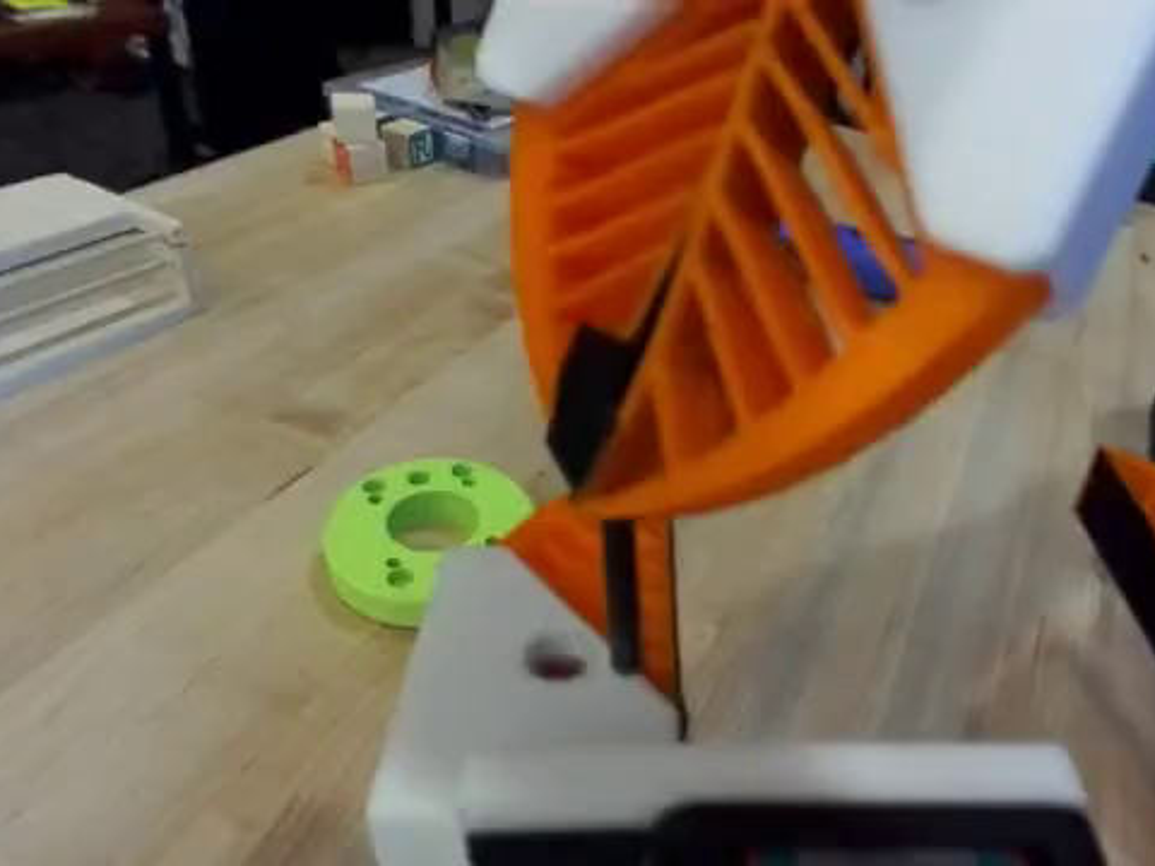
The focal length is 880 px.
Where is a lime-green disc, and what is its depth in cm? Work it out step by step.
Pixel: (429, 506)
Opposite edges: (341, 598), (478, 463)
Size in the image = sqrt((478 - 341)^2 + (598 - 463)^2) = 192 px
Physical size ≈ 8.6 cm
Distance = focal length * physical size / size in the image = 880 * 8.6 / 192 = 39.4 cm
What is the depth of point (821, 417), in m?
0.115
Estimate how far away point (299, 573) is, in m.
0.365
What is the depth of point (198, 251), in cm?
56.9
